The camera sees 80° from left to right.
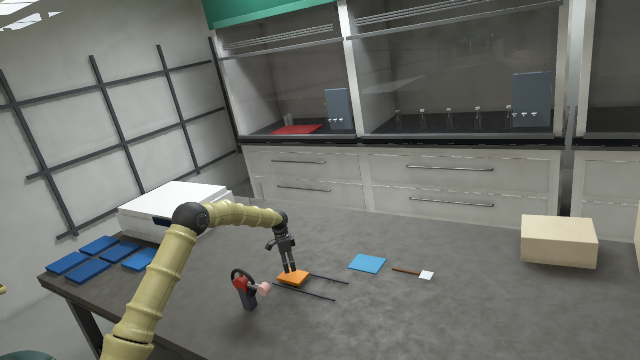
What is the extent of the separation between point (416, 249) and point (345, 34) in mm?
1978

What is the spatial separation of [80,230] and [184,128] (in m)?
1.605

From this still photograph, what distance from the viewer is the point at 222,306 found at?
1.675m

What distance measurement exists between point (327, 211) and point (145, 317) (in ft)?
4.656

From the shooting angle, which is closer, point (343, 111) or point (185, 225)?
point (185, 225)

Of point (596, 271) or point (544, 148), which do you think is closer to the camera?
point (596, 271)

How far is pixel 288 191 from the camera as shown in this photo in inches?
162.53

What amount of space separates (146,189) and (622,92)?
456.8 cm

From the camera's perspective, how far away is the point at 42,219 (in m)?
3.511

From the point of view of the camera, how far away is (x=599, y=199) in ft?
8.426

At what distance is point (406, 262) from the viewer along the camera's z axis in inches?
68.25

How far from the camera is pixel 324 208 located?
2.403m

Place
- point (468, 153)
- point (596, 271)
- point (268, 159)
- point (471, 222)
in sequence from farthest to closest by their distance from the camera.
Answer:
1. point (268, 159)
2. point (471, 222)
3. point (468, 153)
4. point (596, 271)

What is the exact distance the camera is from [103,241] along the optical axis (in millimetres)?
2476

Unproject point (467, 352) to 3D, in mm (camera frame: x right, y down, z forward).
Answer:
(478, 558, 1233)

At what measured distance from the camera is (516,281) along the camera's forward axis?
1494 millimetres

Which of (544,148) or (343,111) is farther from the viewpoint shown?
(343,111)

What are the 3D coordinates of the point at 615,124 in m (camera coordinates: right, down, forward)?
(1.998, -0.375, 2.575)

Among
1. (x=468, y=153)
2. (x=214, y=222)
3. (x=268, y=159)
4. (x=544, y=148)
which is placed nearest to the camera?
(x=214, y=222)

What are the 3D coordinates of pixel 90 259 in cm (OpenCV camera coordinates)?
(-140.1, 48.5, 232.4)

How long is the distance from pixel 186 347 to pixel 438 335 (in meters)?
0.950

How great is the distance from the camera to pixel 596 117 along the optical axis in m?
2.768

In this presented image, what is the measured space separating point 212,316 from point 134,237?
118.0cm
